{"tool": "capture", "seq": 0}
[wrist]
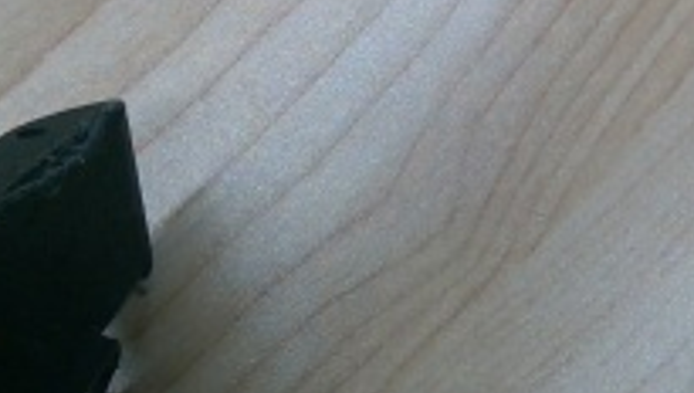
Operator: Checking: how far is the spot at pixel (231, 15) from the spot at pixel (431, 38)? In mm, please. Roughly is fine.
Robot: Approximately 30 millimetres.
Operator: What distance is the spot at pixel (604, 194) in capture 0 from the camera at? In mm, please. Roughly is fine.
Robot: Approximately 95 millimetres.
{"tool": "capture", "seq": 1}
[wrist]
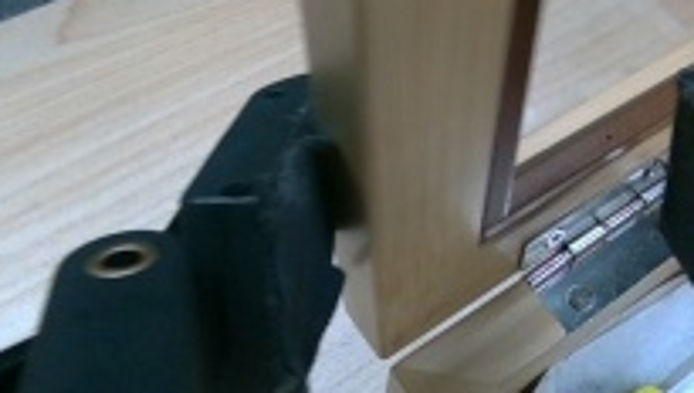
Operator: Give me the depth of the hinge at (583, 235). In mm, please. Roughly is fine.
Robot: Approximately 126 millimetres.
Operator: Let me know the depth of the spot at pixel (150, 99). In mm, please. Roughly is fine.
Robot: Approximately 234 millimetres.
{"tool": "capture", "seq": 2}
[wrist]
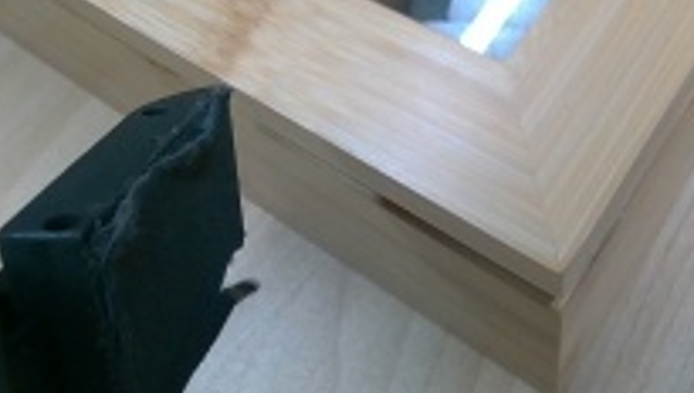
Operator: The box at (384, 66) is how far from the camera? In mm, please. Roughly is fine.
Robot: Approximately 110 millimetres.
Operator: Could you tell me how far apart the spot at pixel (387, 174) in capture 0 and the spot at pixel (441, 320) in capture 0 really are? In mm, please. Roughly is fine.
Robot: Approximately 21 millimetres.
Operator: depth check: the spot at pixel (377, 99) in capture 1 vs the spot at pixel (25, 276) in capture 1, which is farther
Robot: The spot at pixel (25, 276) in capture 1.
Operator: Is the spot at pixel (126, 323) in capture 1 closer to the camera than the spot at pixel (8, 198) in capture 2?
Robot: Yes.
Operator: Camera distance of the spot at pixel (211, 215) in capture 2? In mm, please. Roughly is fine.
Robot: Approximately 91 millimetres.
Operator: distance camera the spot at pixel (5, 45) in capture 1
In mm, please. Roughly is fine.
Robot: Approximately 244 millimetres.
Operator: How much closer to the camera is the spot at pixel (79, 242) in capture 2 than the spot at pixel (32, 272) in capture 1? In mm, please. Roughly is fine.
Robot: 137 millimetres.
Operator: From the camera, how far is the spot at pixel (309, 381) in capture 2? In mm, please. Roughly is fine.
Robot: Approximately 185 millimetres.
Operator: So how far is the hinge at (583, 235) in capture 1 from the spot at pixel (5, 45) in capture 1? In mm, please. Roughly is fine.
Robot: Approximately 197 millimetres.
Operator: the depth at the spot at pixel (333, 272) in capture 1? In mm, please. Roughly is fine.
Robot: Approximately 96 millimetres.
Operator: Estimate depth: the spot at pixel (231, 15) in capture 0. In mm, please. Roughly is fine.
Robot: Approximately 111 millimetres.
